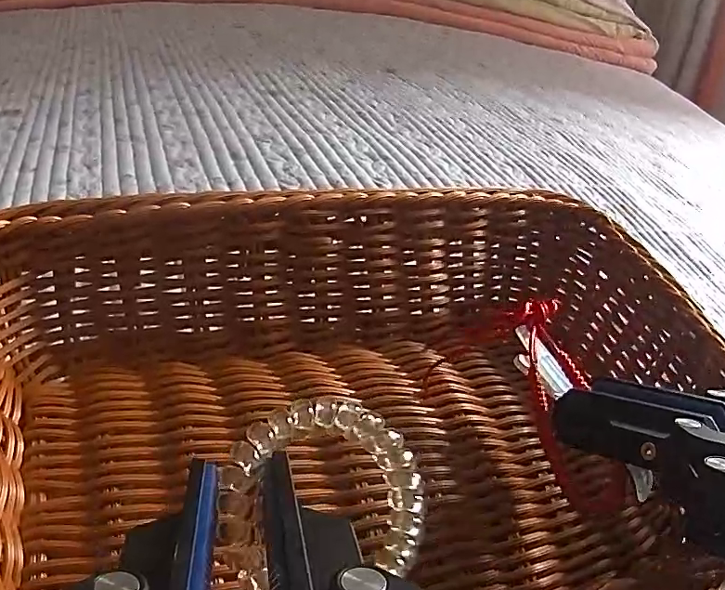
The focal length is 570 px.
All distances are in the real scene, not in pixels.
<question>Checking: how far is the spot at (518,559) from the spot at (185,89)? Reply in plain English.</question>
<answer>Straight-line distance, the spot at (518,559) to the spot at (185,89): 45.1 centimeters.</answer>
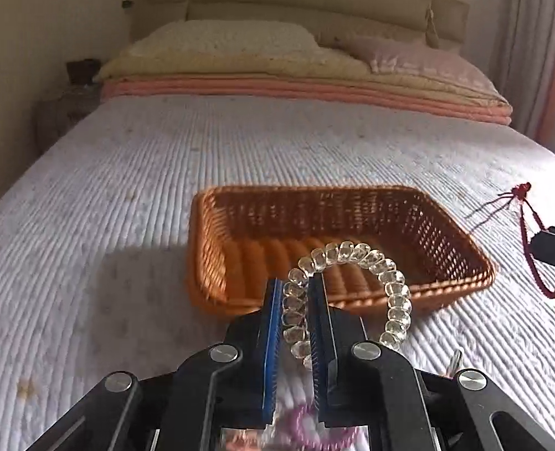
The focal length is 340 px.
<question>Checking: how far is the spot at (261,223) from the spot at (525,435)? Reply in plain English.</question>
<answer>Straight-line distance, the spot at (261,223) to the spot at (525,435): 35.9 centimeters.</answer>
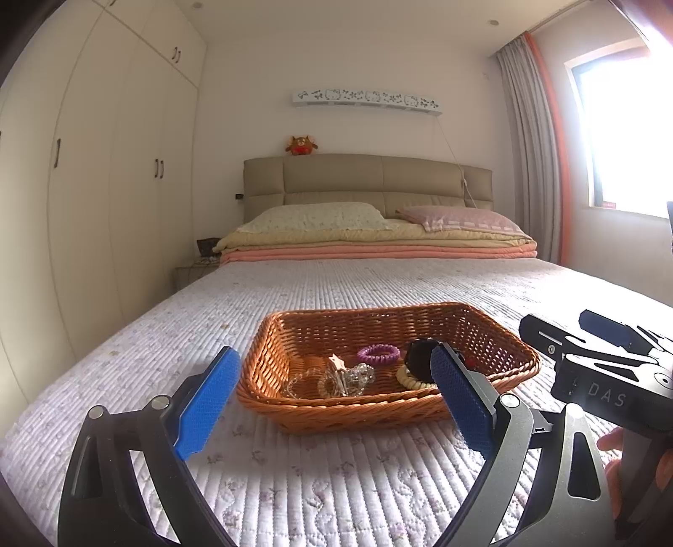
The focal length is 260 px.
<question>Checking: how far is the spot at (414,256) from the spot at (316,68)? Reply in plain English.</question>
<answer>Straight-line distance, the spot at (414,256) to the spot at (316,68): 171.8 centimeters.</answer>
